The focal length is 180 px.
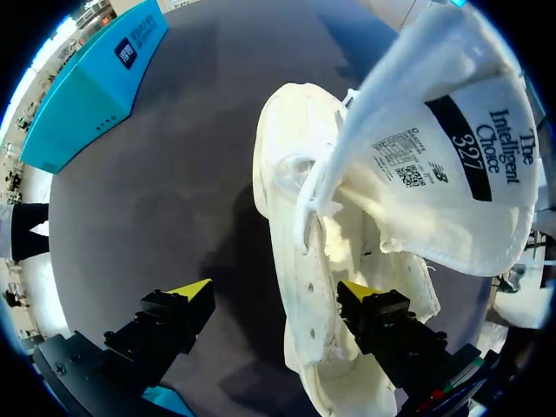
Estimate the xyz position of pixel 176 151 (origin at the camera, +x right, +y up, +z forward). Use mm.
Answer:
(-111, 69, 176)

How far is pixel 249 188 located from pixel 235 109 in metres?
0.10

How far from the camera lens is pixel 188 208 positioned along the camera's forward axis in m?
0.17

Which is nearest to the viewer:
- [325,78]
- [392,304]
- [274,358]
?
[392,304]

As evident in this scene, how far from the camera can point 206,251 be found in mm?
164

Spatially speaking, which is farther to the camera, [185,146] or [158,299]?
[185,146]

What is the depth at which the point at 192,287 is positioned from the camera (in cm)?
8.8

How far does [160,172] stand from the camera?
0.567 ft

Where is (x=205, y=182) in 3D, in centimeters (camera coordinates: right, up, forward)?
(-7.0, 3.0, 17.2)

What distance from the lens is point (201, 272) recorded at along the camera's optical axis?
6.35 inches

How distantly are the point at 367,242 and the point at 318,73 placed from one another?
224 millimetres

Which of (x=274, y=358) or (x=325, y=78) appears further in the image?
(x=325, y=78)

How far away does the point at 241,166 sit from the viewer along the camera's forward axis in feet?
0.57

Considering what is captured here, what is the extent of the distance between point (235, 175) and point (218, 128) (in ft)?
0.20

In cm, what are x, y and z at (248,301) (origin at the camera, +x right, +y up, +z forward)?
(-2.7, -8.4, 15.9)

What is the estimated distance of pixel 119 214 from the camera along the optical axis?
0.17 metres

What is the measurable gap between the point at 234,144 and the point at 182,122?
0.256 feet

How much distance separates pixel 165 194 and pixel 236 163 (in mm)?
84

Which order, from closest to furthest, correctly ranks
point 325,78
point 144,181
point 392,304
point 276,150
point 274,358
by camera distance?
point 392,304 < point 276,150 < point 274,358 < point 144,181 < point 325,78

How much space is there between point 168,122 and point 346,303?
0.26m

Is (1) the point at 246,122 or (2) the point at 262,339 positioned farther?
(1) the point at 246,122

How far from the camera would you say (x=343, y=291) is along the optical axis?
0.09 metres

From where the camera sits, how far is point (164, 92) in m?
0.19
